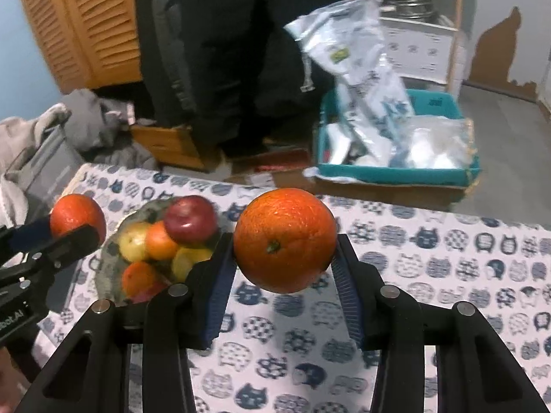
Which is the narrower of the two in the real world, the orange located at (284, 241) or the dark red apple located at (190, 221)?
orange
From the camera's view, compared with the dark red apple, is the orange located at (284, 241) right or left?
right
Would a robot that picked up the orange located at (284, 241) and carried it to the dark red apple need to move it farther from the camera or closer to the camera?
farther
